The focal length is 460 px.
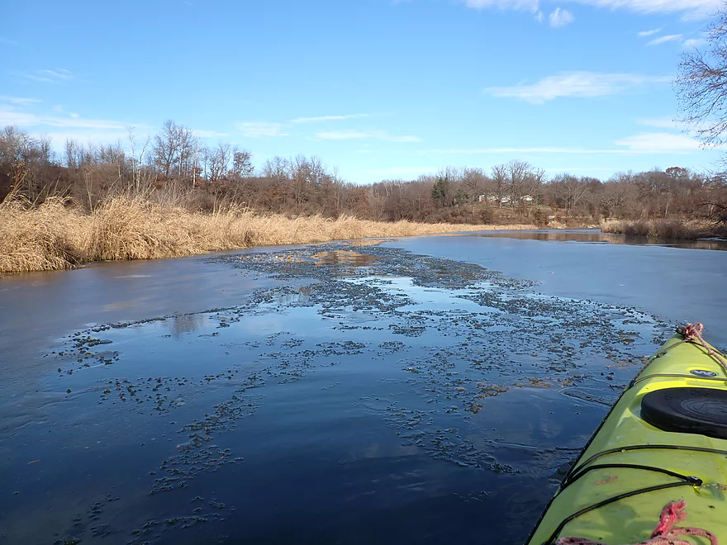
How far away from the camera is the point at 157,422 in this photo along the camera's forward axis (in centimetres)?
294

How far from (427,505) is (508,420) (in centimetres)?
110

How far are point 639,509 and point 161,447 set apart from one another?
2.36 meters

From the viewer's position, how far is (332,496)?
219 cm

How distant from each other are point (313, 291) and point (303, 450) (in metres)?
5.30

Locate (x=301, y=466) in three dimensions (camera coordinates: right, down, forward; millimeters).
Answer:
(-332, 1031, 2455)

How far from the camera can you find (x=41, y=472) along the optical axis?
7.67 feet

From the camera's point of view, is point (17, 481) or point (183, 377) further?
point (183, 377)

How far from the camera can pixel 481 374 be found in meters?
3.82

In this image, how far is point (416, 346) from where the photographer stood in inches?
181

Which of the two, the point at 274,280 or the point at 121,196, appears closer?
the point at 274,280

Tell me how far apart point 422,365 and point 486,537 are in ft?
7.03

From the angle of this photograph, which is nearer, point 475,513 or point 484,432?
point 475,513

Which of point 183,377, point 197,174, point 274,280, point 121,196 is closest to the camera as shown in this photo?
point 183,377

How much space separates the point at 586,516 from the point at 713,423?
0.78m

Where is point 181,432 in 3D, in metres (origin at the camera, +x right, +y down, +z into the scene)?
(-1.10, 0.97, 2.79)

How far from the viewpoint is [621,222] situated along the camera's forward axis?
114ft

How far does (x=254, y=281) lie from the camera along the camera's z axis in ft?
29.3

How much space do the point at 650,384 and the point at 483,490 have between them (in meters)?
1.07

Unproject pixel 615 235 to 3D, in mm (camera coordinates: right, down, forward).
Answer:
(17558, -2558, 32094)

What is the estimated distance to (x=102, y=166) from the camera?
37.5m

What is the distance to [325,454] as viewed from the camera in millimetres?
2580

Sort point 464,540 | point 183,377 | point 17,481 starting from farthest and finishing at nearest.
point 183,377 → point 17,481 → point 464,540
